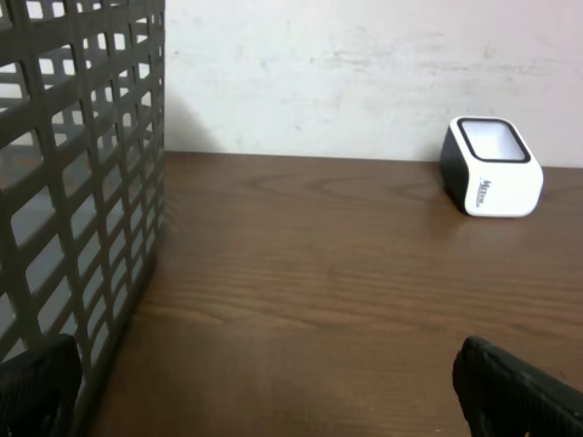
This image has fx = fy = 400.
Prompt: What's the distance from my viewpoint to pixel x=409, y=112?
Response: 585 mm

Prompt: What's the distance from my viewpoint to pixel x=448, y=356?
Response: 307 mm

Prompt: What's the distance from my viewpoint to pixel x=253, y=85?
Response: 558 mm

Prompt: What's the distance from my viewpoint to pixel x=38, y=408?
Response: 79 mm

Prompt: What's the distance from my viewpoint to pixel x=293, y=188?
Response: 523 mm

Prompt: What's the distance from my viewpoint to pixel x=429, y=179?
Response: 571 mm

